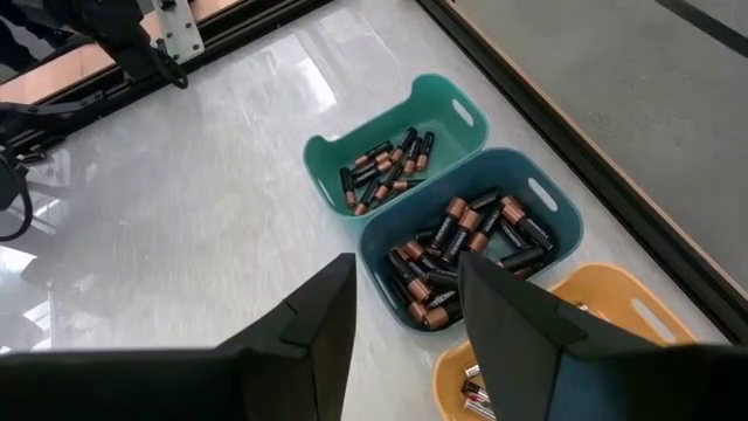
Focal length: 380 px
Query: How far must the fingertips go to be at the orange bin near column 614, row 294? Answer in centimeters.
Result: About 22.5 centimeters from the orange bin near column 614, row 294.
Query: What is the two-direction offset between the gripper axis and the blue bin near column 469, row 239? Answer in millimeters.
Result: The gripper should go 70 millimeters to the right and 81 millimeters down.
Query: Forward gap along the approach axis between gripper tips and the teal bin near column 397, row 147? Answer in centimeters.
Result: Approximately 28.7 centimeters.
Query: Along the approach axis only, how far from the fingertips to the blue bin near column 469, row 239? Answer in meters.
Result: Approximately 0.194 meters.
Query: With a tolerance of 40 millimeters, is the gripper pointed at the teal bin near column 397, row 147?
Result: Yep
